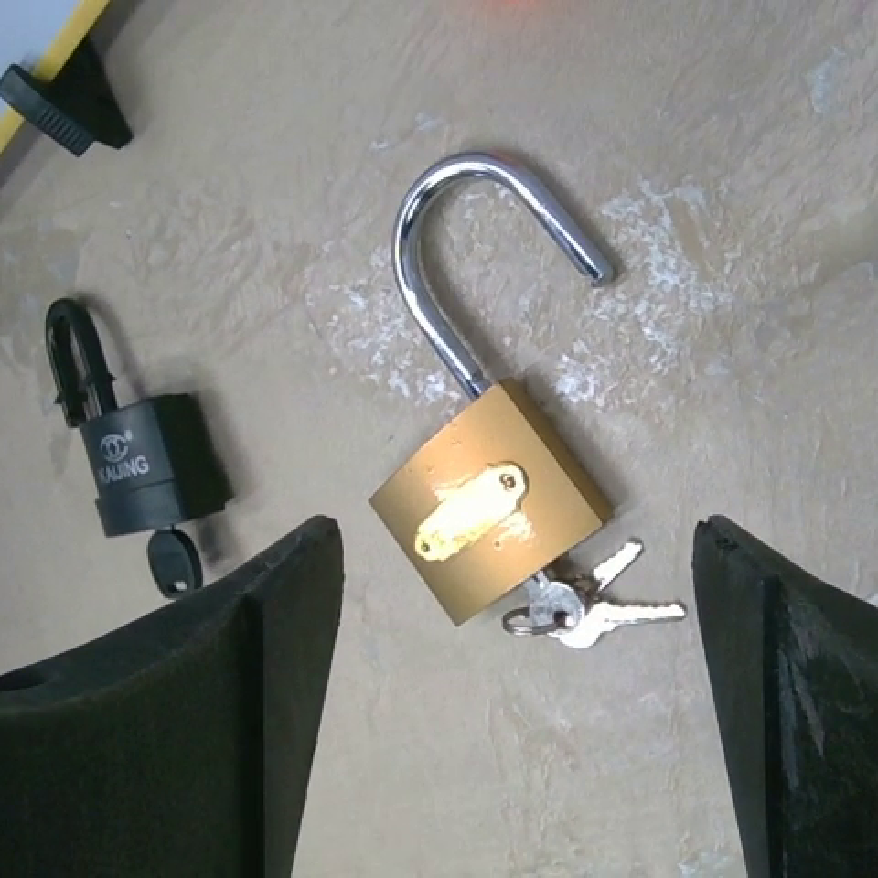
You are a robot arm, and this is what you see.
Question: Tap the brass padlock at (487, 503) on its left side, camera view. Does the brass padlock at (487, 503) end up farther or closer, relative to the black padlock at (160, 474)?
Answer: Farther.

Question: Poking the brass padlock at (487, 503) so it drifts away from the black padlock at (160, 474): left or right side, as the camera sees it?
Answer: Left.

